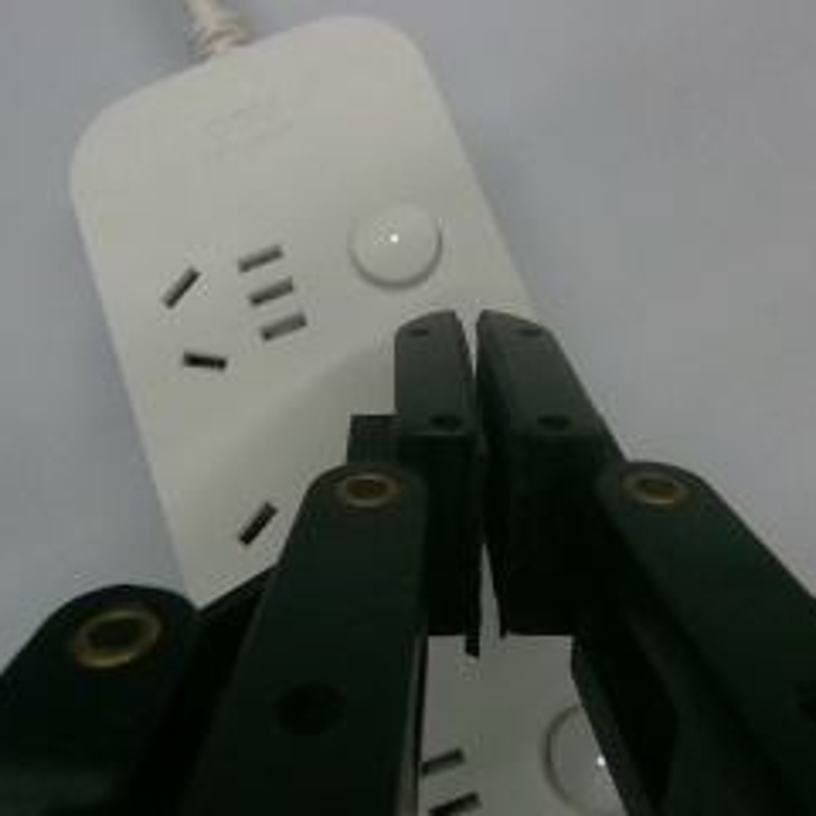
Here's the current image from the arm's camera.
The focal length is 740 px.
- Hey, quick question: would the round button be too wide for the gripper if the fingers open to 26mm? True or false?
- false
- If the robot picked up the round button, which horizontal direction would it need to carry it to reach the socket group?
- left
